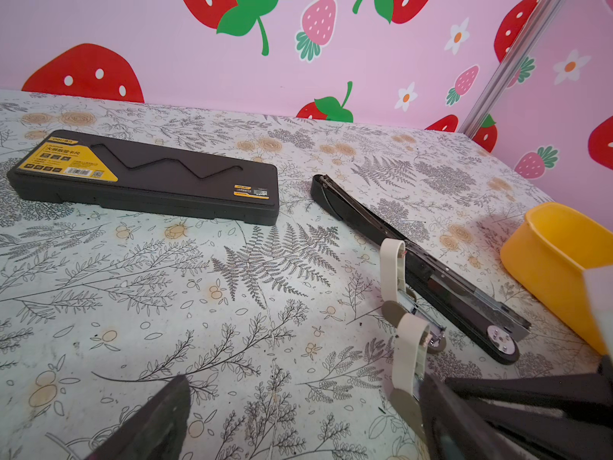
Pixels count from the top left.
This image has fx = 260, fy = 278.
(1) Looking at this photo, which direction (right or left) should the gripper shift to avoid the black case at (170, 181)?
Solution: right
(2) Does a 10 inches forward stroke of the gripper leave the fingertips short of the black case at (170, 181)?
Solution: no
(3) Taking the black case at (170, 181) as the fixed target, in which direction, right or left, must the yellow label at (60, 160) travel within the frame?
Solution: right
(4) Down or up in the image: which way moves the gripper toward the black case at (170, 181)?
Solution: up
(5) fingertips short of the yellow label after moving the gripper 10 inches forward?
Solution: no
